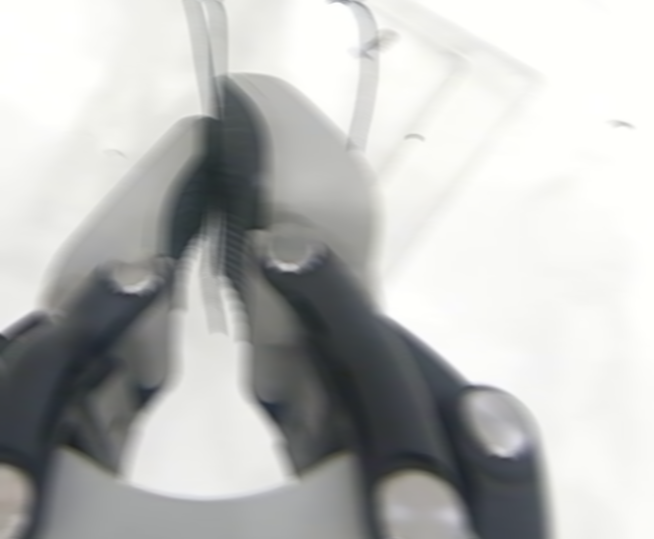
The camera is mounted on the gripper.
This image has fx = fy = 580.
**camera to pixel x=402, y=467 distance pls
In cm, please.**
7.2 centimeters

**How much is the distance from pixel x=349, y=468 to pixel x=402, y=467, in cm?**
0.6 centimeters

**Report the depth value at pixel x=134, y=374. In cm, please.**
8.6 centimeters

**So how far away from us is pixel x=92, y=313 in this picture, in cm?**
7.9 centimeters

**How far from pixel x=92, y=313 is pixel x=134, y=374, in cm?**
1.2 centimeters

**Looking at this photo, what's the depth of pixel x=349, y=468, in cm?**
7.3 centimeters

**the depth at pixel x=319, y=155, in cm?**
10.1 centimeters

